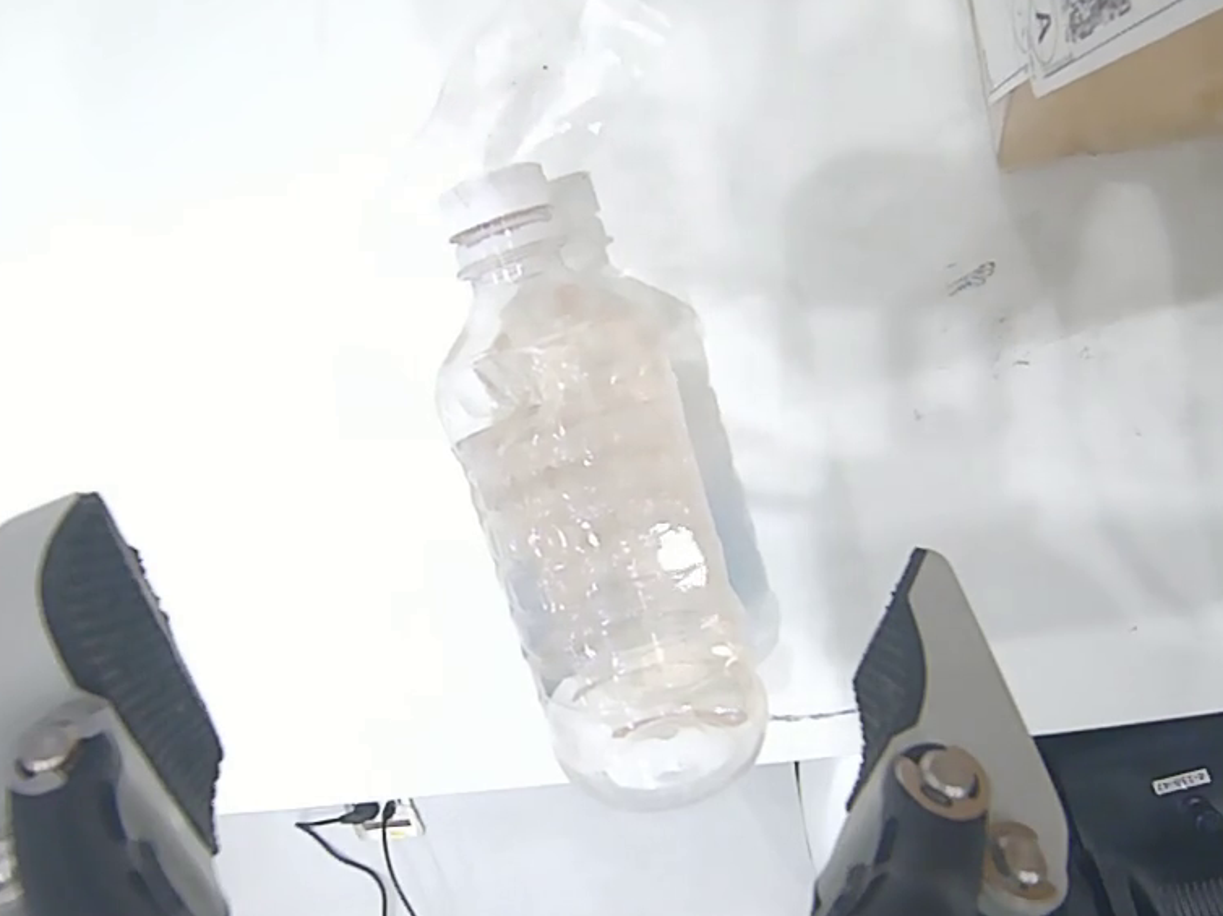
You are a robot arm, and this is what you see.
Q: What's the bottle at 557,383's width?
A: 2.5 in.
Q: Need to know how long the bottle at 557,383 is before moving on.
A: 7.0 in.
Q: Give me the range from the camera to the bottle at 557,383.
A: 7.9 in.
